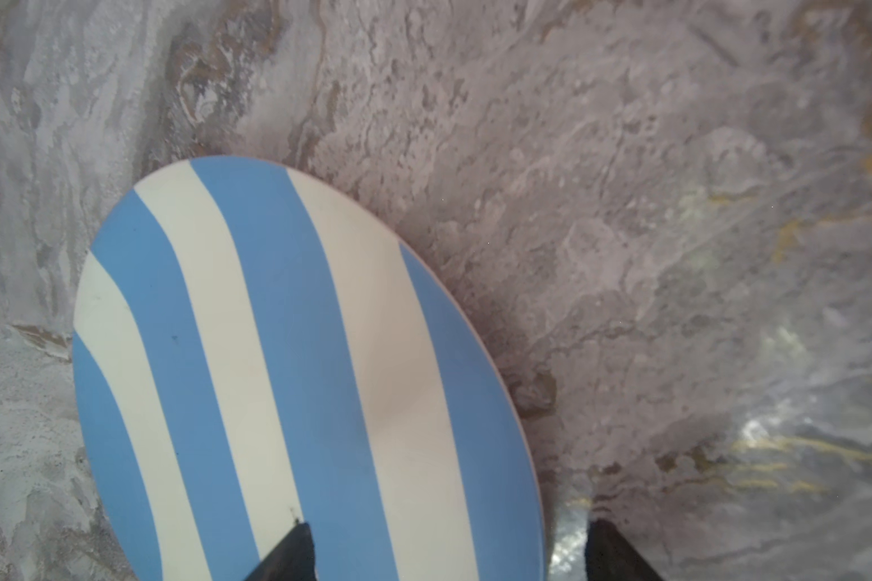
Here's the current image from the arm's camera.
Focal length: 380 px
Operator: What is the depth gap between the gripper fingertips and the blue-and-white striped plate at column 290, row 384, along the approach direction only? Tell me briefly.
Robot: Approximately 0.045 meters.
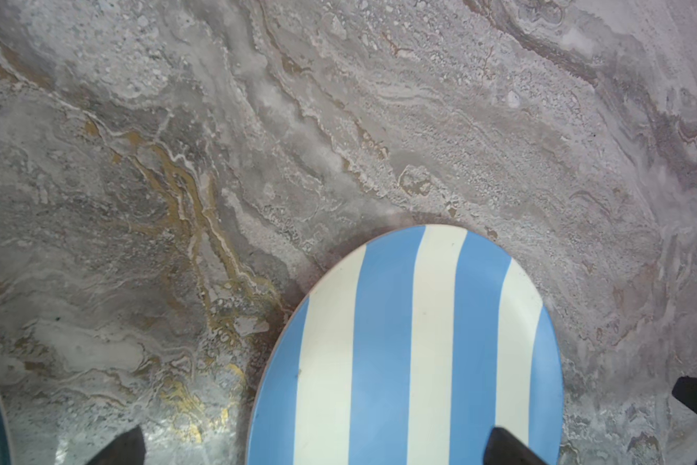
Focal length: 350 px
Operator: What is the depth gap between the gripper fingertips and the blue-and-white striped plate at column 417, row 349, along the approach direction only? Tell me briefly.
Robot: Approximately 0.085 meters.
